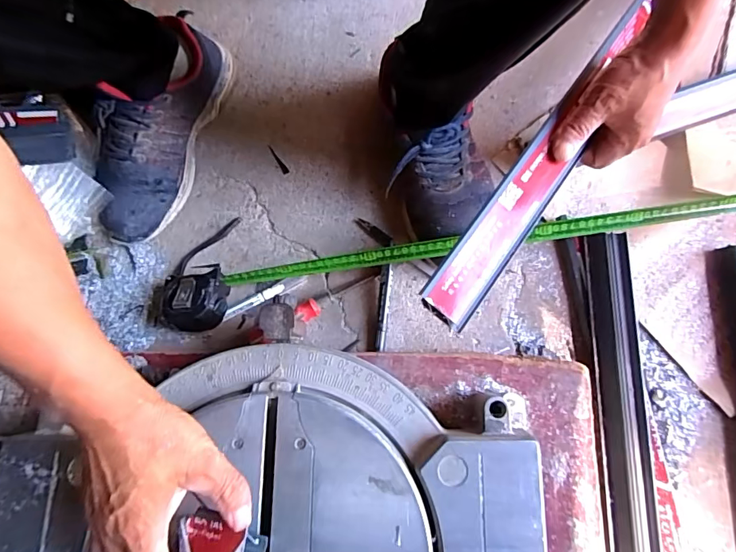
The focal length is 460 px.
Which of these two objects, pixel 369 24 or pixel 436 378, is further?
pixel 369 24

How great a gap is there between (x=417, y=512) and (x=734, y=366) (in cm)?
38.5

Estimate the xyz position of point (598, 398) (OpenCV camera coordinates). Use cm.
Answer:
(25.2, 13.4, 48.5)

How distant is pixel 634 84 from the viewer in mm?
391

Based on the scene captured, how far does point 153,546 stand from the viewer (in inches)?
12.82

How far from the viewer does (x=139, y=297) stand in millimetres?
572

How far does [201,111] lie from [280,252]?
0.704 ft

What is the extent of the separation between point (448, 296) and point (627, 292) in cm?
24.1

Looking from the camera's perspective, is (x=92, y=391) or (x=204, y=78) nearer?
(x=92, y=391)

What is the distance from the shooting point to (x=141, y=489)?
0.322 metres

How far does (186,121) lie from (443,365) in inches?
16.75

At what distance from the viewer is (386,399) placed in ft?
1.430

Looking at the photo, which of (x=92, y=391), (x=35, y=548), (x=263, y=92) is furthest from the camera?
(x=263, y=92)

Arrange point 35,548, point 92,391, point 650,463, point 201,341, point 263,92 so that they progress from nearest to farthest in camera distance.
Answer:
point 92,391, point 35,548, point 650,463, point 201,341, point 263,92

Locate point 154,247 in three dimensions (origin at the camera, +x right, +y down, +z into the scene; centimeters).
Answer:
(-26.3, -3.6, 58.8)

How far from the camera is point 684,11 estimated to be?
1.169 ft

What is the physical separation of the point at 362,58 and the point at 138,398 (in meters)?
0.511

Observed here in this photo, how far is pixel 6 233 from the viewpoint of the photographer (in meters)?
0.264

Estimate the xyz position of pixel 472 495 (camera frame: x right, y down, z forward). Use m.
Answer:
(0.091, 0.190, 0.392)

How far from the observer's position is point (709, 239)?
20.54 inches

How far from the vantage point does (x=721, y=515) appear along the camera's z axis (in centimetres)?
45.8

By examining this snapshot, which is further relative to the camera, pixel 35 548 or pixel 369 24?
pixel 369 24

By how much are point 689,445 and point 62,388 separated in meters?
0.575
